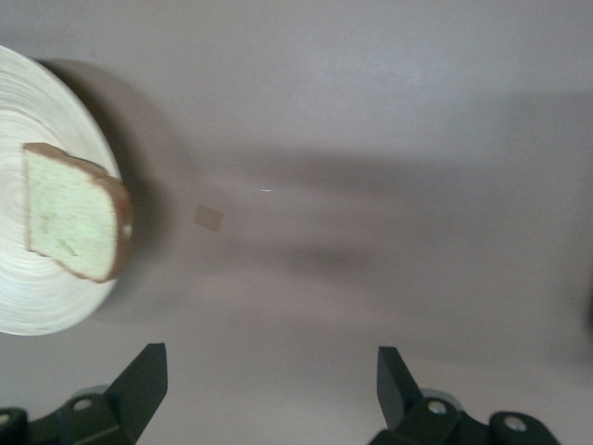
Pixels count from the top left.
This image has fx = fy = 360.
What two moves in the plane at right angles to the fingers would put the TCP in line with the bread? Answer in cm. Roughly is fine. Left by 21 cm; up by 4 cm
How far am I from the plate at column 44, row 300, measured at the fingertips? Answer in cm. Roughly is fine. 39 cm
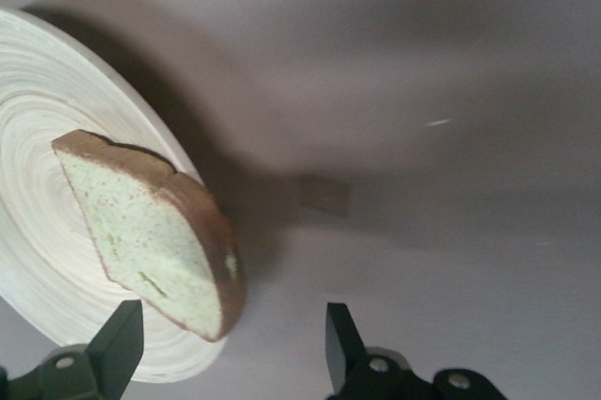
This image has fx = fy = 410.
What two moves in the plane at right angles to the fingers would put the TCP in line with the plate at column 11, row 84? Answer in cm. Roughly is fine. Left by 15 cm; up by 10 cm
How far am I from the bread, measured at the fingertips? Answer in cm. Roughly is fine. 7 cm
